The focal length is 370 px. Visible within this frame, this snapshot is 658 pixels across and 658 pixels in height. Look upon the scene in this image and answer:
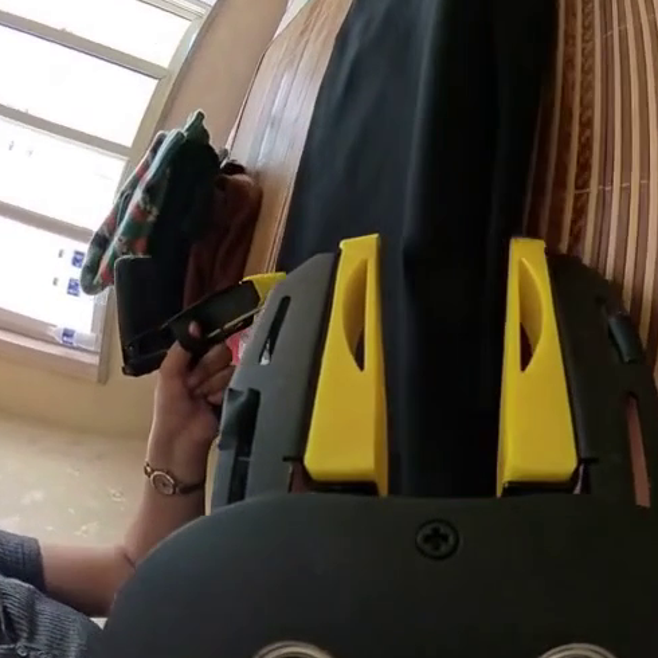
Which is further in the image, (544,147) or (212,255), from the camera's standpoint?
(212,255)

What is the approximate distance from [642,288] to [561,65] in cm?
14.2

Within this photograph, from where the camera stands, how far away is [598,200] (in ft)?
0.438

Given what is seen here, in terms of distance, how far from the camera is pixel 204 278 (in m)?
0.663

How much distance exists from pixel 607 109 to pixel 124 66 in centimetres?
217.1

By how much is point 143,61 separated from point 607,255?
2189 millimetres

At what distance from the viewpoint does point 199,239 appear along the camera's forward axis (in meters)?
0.630

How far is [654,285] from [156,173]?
67.2 centimetres

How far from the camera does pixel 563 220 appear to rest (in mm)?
151

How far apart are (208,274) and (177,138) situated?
0.236m

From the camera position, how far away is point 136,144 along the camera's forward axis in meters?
1.601

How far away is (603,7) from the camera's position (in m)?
0.120

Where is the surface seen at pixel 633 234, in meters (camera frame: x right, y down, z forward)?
(0.125, -0.035, 0.118)

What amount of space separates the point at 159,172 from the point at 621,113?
0.644m

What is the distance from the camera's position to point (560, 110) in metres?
0.151

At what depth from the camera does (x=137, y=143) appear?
5.258 ft

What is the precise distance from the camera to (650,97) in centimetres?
10.5

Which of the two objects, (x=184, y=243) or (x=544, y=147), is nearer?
(x=544, y=147)

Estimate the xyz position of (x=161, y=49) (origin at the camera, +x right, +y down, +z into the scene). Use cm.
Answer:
(-98.4, -136.2, 157.5)

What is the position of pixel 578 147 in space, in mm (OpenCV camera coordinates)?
(121, -88, 143)

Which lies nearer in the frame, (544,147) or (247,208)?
(544,147)
